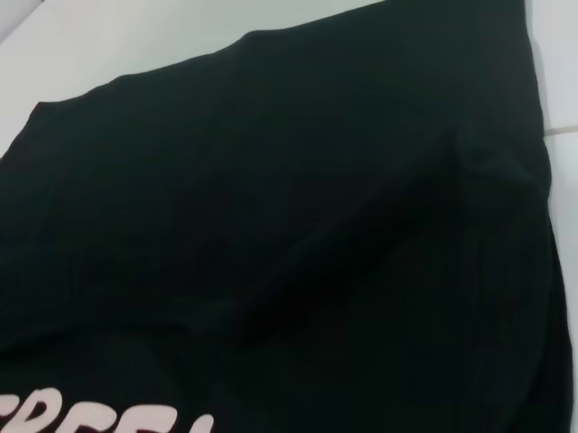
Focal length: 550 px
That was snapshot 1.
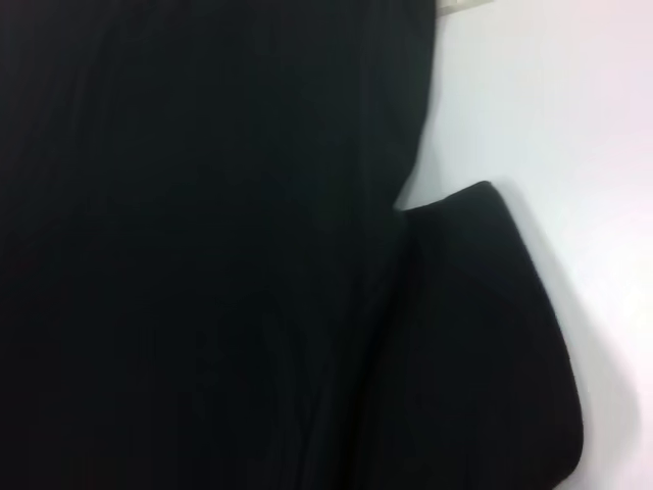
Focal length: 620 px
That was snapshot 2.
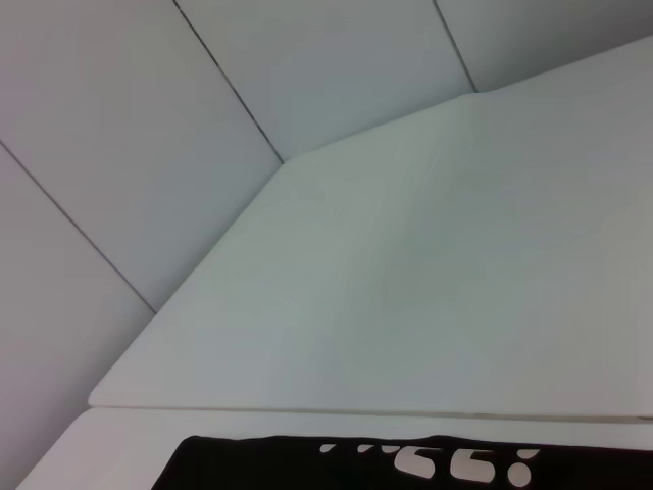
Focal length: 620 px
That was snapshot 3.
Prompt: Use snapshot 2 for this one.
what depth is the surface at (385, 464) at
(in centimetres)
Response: approx. 23.7 cm

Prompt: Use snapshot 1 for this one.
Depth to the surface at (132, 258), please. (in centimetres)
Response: approx. 38.1 cm

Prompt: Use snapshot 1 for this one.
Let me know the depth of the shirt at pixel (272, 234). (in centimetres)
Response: approx. 34.3 cm

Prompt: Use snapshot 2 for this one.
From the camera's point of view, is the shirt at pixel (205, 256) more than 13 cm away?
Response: yep

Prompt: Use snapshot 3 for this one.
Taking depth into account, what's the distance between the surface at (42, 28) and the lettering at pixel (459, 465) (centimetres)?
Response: approx. 82.9 cm

